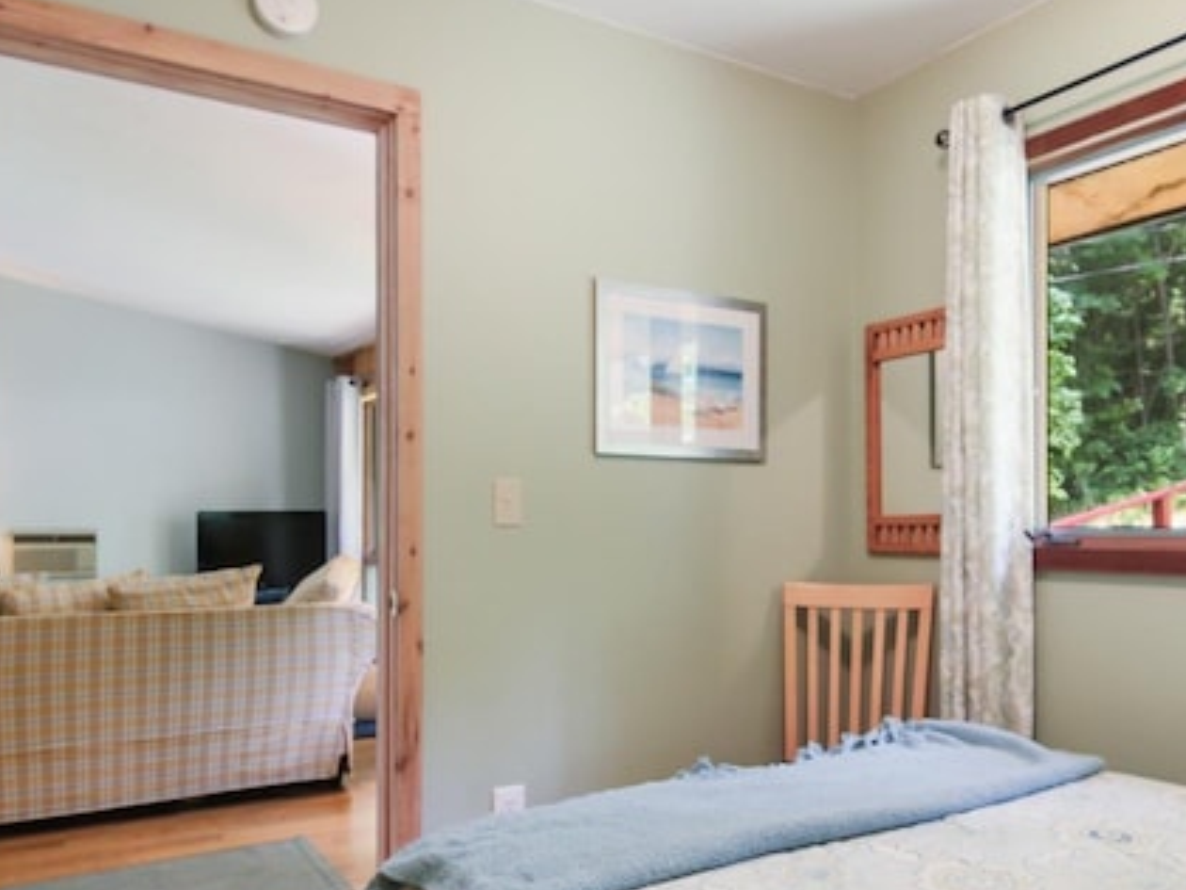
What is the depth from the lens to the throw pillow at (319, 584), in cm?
446.9
